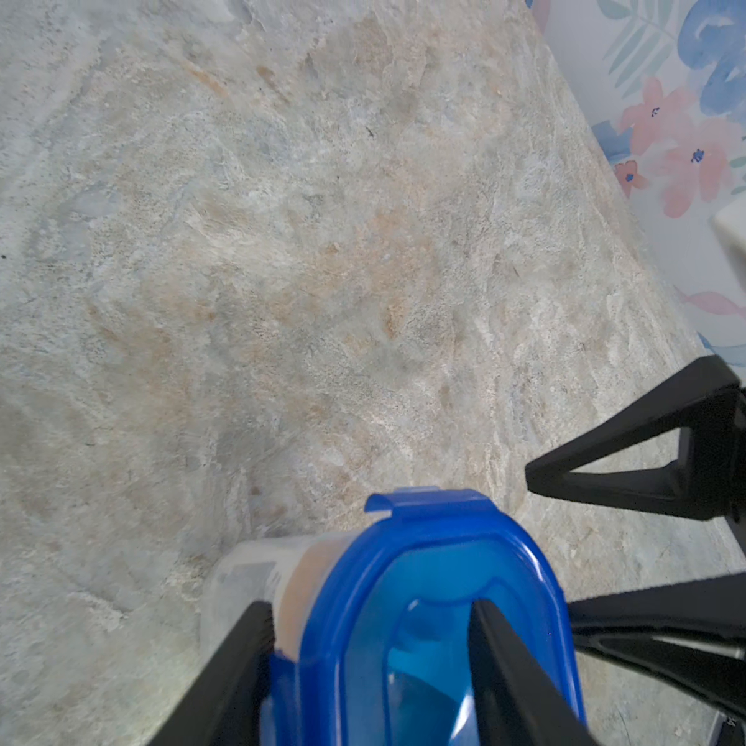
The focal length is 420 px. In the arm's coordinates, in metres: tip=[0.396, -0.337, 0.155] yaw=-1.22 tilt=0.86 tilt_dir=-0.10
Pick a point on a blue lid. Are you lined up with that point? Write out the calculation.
Blue lid: at (383, 687)
Where the gripper would land if lowered straight down: (373, 615)
Error right in the picture ≈ 0.000 m
Error up in the picture ≈ -0.012 m
Picture right, in the arm's axes = (cos(yaw), sin(yaw)) = (cos(-1.22), sin(-1.22)) = (0.344, -0.939)
Picture up, in the arm's axes = (-sin(yaw), cos(yaw)) = (0.939, 0.344)
Move = error right × picture right + error up × picture up = 0.000 × (0.344, -0.939) + (-0.012) × (0.939, 0.344) = (-0.011, -0.004) m
New position = tip + move = (0.396, -0.337) + (-0.011, -0.004) = (0.385, -0.341) m
Length of the move = √((-0.011)² + (-0.004)²) = 0.012 m
Lined up (within 0.02 m)? 0.012 < 0.02, so yes
